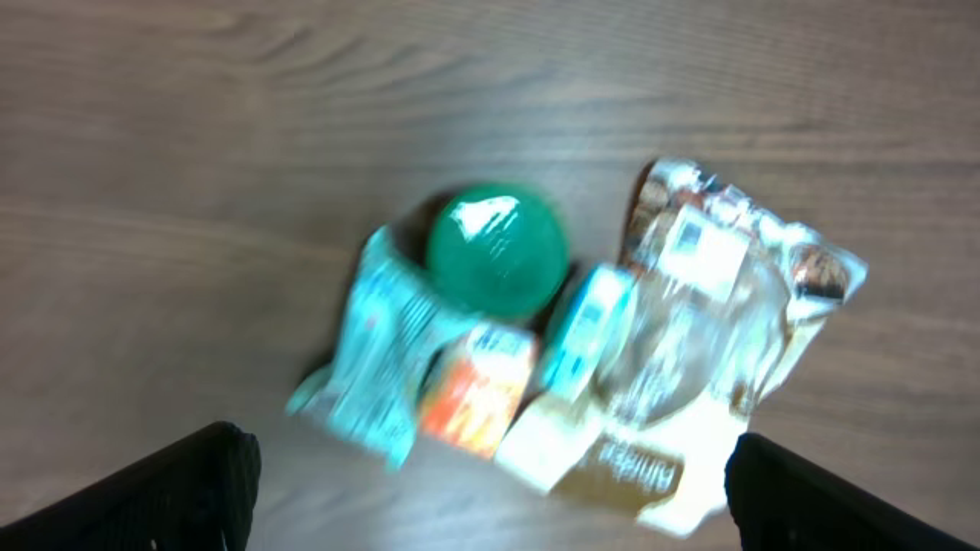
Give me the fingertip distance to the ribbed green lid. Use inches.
5.6 inches.
